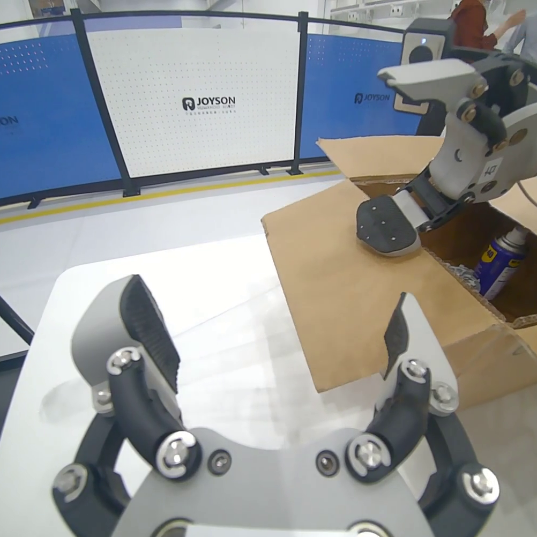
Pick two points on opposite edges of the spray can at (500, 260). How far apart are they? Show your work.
Actual size ≈ 4.7 cm
Edges: (486, 250), (516, 271)
Apparent size = √((516 − 486)² + (271 − 250)²) = 37 px
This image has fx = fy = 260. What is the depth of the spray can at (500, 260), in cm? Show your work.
Distance = focal length × actual size ÷ apparent size = 260 × 4.7 ÷ 37 = 33.0 cm
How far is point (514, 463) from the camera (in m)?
0.224
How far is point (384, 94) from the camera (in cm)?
231.5
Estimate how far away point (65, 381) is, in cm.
28.5
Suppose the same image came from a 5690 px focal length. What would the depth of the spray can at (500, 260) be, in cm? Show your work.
Distance = focal length × actual size ÷ apparent size = 5690 × 4.7 ÷ 37 = 722.8 cm
